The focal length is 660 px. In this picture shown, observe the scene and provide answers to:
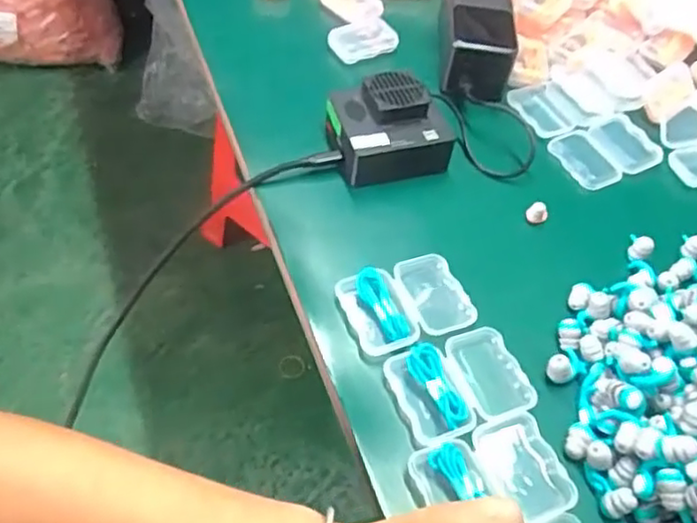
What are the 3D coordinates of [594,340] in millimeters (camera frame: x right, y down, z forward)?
(148, 47, 396)

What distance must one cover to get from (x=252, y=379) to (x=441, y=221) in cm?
78.5

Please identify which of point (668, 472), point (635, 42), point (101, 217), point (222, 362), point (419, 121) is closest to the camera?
point (668, 472)

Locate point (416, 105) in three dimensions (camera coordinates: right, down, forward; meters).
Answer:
(0.048, -0.110, 0.463)

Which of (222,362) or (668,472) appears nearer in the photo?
(668,472)

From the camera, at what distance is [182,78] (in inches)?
61.51

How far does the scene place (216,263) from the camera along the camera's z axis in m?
1.277

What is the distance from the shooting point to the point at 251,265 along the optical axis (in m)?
1.288

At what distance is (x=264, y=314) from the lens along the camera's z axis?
1245 millimetres

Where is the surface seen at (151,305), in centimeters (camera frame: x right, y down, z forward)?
(-36.9, 8.2, 123.7)

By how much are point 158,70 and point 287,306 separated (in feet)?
2.318

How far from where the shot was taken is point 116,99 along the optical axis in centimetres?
159.0

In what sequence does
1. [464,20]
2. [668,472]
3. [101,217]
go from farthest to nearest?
[101,217]
[464,20]
[668,472]

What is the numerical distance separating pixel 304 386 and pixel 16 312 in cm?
55.4

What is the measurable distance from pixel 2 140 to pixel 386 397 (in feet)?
4.624

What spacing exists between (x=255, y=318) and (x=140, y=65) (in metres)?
0.785

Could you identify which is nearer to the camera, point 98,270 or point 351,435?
point 351,435

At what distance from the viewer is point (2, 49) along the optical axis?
1.563 m

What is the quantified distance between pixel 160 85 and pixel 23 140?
0.334 meters

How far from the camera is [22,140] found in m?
1.508

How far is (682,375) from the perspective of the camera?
355 mm

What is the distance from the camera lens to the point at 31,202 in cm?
136.5
